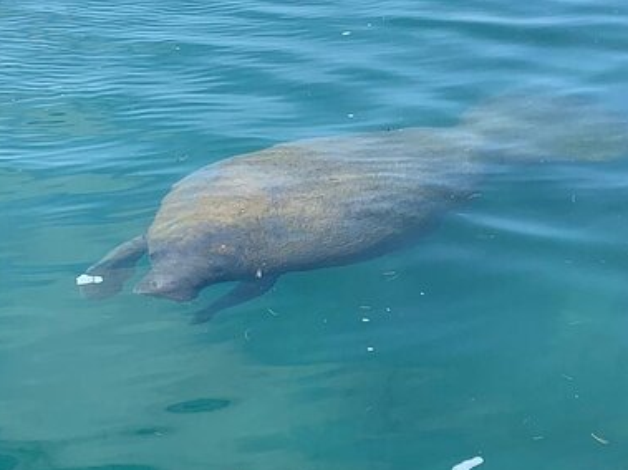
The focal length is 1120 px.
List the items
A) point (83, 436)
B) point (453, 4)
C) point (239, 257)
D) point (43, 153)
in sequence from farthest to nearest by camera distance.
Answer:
point (453, 4) > point (43, 153) > point (239, 257) > point (83, 436)

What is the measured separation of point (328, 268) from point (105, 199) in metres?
2.13

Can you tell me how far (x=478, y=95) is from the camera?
1146 cm

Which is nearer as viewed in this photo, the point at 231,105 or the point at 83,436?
the point at 83,436

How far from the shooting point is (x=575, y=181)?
9.71 m

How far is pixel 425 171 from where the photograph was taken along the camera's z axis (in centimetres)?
954

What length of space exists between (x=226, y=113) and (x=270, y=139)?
0.77 m

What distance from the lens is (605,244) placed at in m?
8.80

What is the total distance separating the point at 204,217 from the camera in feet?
28.5

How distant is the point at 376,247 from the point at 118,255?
1.95 m

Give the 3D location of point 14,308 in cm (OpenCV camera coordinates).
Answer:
(-210, 52, 774)

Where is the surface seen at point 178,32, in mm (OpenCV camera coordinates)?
(-1555, -2323, 12766)

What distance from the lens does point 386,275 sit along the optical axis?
326 inches

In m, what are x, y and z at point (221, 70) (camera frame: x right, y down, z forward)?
(-0.99, -1.75, 11.86)

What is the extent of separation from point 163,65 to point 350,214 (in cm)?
399

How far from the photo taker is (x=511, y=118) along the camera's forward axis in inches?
424

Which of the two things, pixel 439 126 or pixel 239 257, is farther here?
pixel 439 126

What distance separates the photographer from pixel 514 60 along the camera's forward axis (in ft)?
40.6

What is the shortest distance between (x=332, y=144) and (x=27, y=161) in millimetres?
2712

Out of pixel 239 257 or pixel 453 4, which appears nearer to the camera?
pixel 239 257

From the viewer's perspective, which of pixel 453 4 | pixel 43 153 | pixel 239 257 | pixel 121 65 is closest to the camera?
pixel 239 257

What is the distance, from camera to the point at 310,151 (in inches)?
390

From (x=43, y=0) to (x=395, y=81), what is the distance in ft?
15.2
